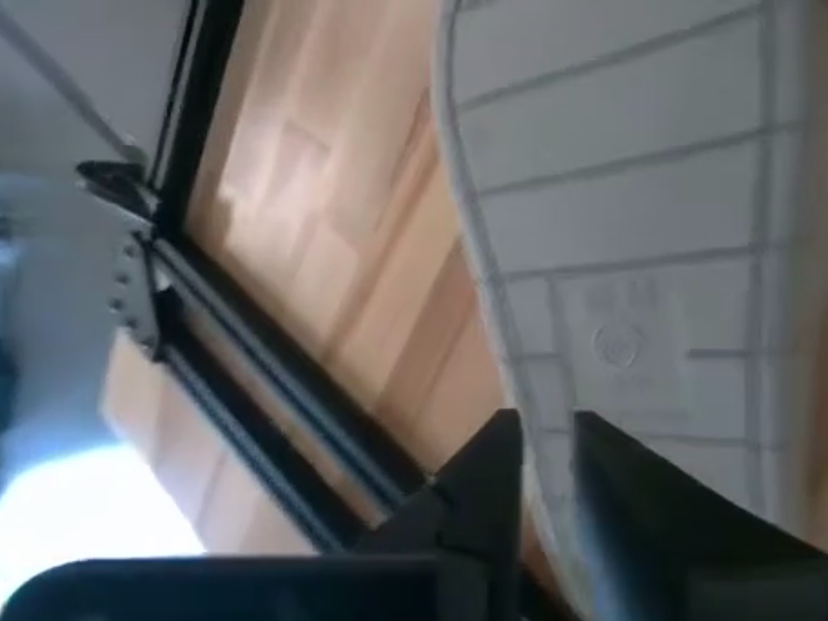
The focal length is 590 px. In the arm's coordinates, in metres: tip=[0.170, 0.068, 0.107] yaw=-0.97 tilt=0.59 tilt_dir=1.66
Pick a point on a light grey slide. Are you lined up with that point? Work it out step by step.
Light grey slide: at (621, 120)
Spot straight below the gripper: (637, 389)
Gap right in the image: about -0.001 m
Gap up in the image: about 0.069 m
Image right, in the arm's axes = (cos(yaw), sin(yaw)) = (cos(-0.97), sin(-0.97)) = (0.565, -0.825)
Image up, in the arm's axes = (-sin(yaw), cos(yaw)) = (0.825, 0.565)
Move = gap right * image right + gap up * image up = -0.001 * (0.565, -0.825) + 0.069 * (0.825, 0.565) = (0.056, 0.040) m
New position = tip + move = (0.170, 0.068) + (0.056, 0.040) = (0.226, 0.108) m
Length of the move = sqrt(0.056^2 + 0.040^2) = 0.069 m
Lined up (within 0.02 m)? 0.069 >= 0.02, so no
